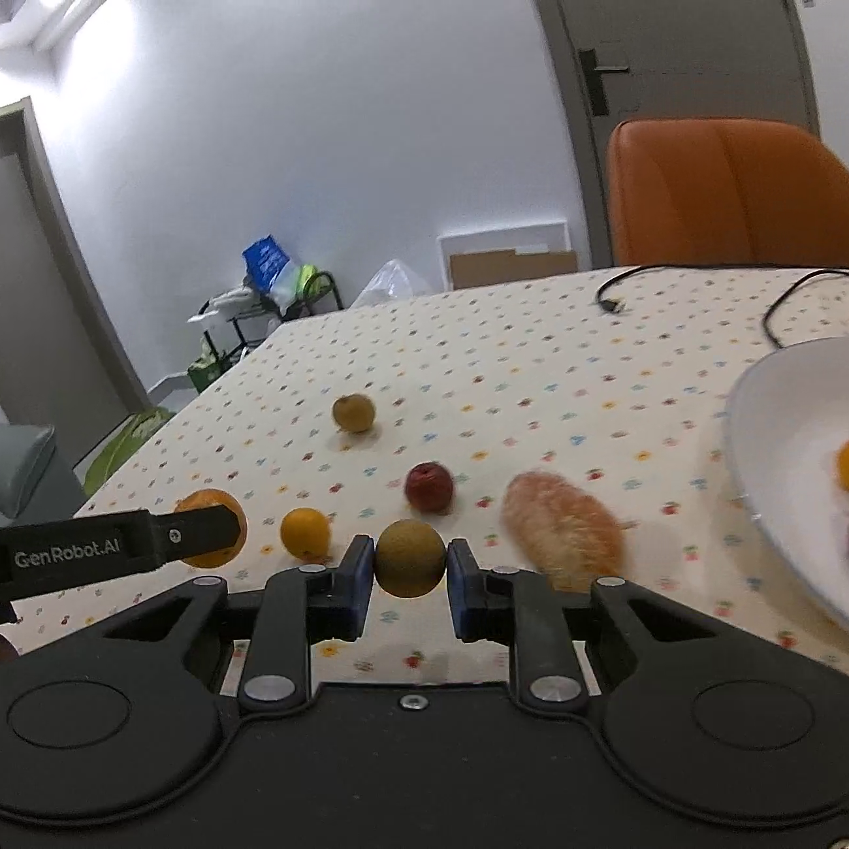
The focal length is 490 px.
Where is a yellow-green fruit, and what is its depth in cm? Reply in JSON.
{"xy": [408, 555], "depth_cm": 12.5}
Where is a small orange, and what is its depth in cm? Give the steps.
Pixel: (303, 529)
Opposite edges: (280, 535), (330, 535)
Size in the image = 330 - 280 = 50 px
Physical size ≈ 2.5 cm
Depth = focal length · physical size / size in the image = 490 · 2.5 / 50 = 24.5 cm
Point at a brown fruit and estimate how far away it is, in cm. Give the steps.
Pixel: (430, 484)
Opposite edges: (404, 486), (454, 486)
Size in the image = 454 - 404 = 50 px
Physical size ≈ 2.4 cm
Depth = focal length · physical size / size in the image = 490 · 2.4 / 50 = 23.5 cm
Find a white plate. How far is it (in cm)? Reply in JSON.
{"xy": [811, 396], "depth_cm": 19.1}
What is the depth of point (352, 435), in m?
0.320
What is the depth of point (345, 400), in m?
0.312
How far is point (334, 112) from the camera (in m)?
1.488
